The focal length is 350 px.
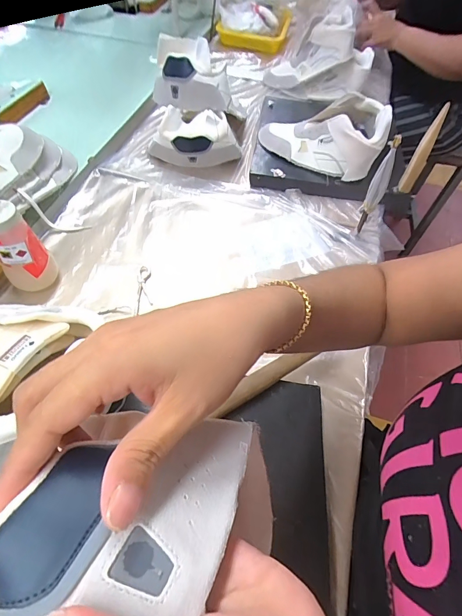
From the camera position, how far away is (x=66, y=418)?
14.5cm

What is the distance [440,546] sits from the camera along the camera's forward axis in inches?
7.87

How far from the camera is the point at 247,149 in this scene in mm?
714

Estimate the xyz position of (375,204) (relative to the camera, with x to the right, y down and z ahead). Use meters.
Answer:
(0.212, -0.152, 0.519)

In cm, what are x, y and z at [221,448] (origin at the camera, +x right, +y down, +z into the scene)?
(-0.5, 7.8, 19.5)

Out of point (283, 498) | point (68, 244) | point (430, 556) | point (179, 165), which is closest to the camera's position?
point (430, 556)

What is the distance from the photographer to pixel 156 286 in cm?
52.3

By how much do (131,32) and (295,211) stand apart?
911 mm

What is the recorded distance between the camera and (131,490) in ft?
0.458

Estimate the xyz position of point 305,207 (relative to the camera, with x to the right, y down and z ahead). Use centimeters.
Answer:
(13.3, -17.9, 62.8)

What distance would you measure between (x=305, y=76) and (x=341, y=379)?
749 millimetres

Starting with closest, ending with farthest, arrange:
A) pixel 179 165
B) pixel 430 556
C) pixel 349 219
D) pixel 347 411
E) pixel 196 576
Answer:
pixel 196 576
pixel 430 556
pixel 347 411
pixel 349 219
pixel 179 165

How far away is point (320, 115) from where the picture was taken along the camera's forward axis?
0.683 metres

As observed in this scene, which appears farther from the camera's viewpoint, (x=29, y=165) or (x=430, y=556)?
(x=29, y=165)

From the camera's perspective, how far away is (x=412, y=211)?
1.510 metres

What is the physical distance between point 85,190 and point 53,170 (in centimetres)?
5.6

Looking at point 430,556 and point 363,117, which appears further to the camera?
point 363,117

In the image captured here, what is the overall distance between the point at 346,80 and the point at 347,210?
41.5 cm

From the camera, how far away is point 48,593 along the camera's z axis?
12.5cm

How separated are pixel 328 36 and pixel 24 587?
1.005 meters

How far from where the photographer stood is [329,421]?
1.401ft

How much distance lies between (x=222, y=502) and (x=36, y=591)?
79mm

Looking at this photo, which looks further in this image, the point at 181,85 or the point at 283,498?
the point at 181,85
